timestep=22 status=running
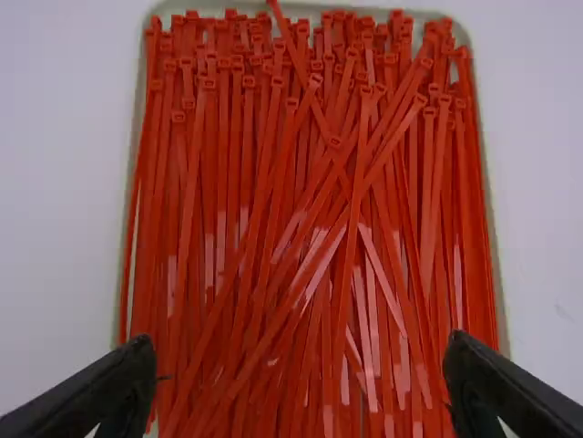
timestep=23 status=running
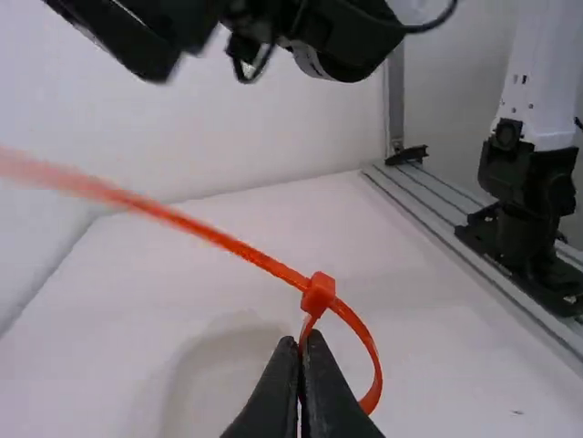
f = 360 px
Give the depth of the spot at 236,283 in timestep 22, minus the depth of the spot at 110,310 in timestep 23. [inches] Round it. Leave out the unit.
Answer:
-12
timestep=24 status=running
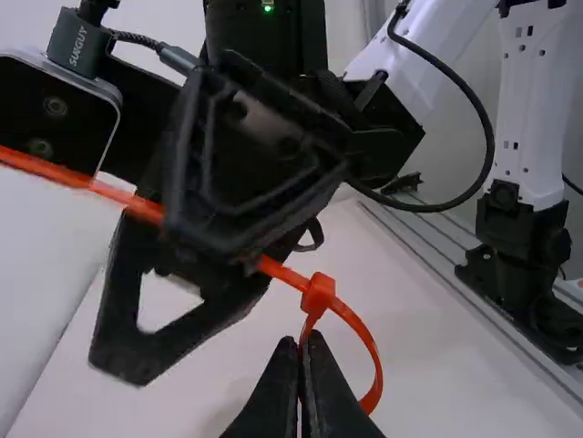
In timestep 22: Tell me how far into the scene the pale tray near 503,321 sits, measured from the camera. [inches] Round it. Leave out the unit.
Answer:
10
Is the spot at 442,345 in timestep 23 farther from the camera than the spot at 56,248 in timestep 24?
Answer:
no
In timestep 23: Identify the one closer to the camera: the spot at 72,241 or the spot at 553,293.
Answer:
spot at 553,293
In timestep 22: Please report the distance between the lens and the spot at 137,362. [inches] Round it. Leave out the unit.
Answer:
3
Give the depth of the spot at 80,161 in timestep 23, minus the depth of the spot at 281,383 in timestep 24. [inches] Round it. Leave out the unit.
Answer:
30
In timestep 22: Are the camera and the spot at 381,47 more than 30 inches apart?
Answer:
no
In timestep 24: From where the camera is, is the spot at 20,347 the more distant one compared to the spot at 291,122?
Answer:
yes
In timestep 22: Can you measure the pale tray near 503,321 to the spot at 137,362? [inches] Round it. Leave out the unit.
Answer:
10
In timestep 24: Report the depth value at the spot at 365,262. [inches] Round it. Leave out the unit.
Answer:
27
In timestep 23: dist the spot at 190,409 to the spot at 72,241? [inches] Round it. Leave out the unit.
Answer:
23
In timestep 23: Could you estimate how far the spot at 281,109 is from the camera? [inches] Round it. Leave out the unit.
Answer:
35
